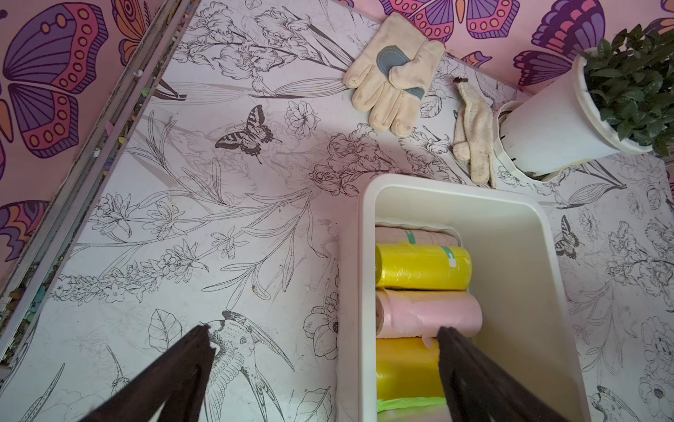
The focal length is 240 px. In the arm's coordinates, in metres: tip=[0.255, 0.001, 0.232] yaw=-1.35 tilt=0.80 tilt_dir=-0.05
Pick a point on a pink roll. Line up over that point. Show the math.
Pink roll: pixel (413, 314)
Going straight down, the gripper lands at: (281, 302)
Offset right in the image ≈ 0.126 m
Offset up in the image ≈ -0.008 m
Image right, in the arm's axes = (cos(yaw), sin(yaw)) = (cos(-1.35), sin(-1.35)) = (0.219, -0.976)
Image up, in the arm's axes = (-sin(yaw), cos(yaw)) = (0.976, 0.219)
Move = offset right × image right + offset up × image up = 0.126 × (0.219, -0.976) + (-0.008) × (0.976, 0.219) = (0.020, -0.125) m
Target = tip + move = (0.255, 0.001) + (0.020, -0.125) = (0.275, -0.124) m
Distance to move = √(0.020² + (-0.125)²) = 0.127 m
Lined up before the move (within 0.02 m)? 0.127 ≥ 0.02, so no
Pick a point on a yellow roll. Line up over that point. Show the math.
Yellow roll: pixel (415, 267)
Going straight down, the gripper lands at: (281, 302)
Offset right in the image ≈ 0.139 m
Offset up in the image ≈ 0.036 m
Image right, in the arm's axes = (cos(yaw), sin(yaw)) = (cos(-1.35), sin(-1.35)) = (0.219, -0.976)
Image up, in the arm's axes = (-sin(yaw), cos(yaw)) = (0.976, 0.219)
Move = offset right × image right + offset up × image up = 0.139 × (0.219, -0.976) + 0.036 × (0.976, 0.219) = (0.066, -0.128) m
Target = tip + move = (0.255, 0.001) + (0.066, -0.128) = (0.321, -0.127) m
Distance to move = √(0.066² + (-0.128)²) = 0.144 m
Lined up before the move (within 0.02 m)? 0.144 ≥ 0.02, so no
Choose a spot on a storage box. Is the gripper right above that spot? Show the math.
Storage box: pixel (499, 224)
Going straight down, the gripper lands at: (281, 302)
Offset right in the image ≈ 0.244 m
Offset up in the image ≈ 0.082 m
Image right, in the arm's axes = (cos(yaw), sin(yaw)) = (cos(-1.35), sin(-1.35)) = (0.219, -0.976)
Image up, in the arm's axes = (-sin(yaw), cos(yaw)) = (0.976, 0.219)
Move = offset right × image right + offset up × image up = 0.244 × (0.219, -0.976) + 0.082 × (0.976, 0.219) = (0.133, -0.220) m
Target = tip + move = (0.255, 0.001) + (0.133, -0.220) = (0.388, -0.219) m
Distance to move = √(0.133² + (-0.220)²) = 0.257 m
Lined up (within 0.02 m)? 0.257 ≥ 0.02, so no
